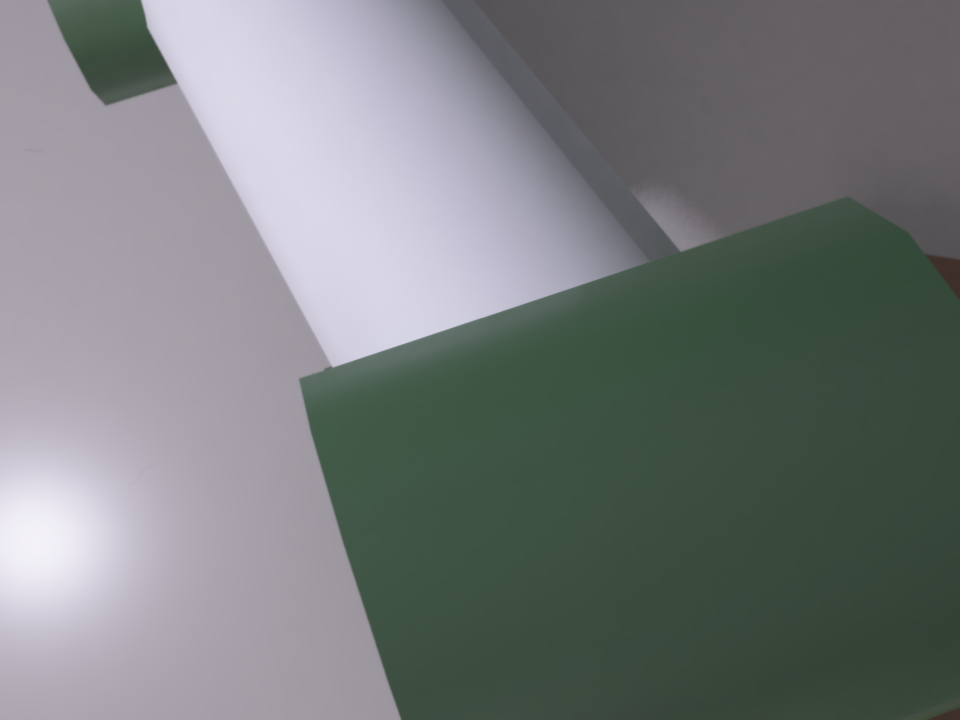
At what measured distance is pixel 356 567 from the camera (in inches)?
6.58

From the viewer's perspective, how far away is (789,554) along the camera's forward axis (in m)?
0.17

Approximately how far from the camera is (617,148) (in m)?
0.50

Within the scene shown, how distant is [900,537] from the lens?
171 millimetres

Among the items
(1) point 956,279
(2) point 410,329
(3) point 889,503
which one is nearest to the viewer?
(3) point 889,503

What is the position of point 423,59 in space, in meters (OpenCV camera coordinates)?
(-0.010, -0.054, 0.236)

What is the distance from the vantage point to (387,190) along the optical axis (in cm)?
22.0

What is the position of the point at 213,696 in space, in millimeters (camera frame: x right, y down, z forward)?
(-91, 115, 447)

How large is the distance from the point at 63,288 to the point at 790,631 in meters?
0.37

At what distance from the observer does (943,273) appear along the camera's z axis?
0.47 m

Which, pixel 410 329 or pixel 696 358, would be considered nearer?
pixel 696 358

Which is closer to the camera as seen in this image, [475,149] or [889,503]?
[889,503]

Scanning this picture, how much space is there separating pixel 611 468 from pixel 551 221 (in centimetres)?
5.4

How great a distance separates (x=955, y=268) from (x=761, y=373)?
321 mm

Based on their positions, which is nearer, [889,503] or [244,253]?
[889,503]

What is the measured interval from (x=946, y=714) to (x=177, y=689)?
0.844ft

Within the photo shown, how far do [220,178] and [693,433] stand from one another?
13.92 inches

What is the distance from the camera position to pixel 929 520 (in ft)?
0.56

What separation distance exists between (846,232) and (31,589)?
0.35 meters

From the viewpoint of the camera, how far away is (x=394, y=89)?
23.2 centimetres

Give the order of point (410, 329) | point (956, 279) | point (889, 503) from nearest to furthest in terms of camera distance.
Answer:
point (889, 503) → point (410, 329) → point (956, 279)

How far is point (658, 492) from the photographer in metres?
0.17

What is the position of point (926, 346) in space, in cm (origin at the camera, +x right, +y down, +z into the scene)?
(6.0, -0.2, 17.5)
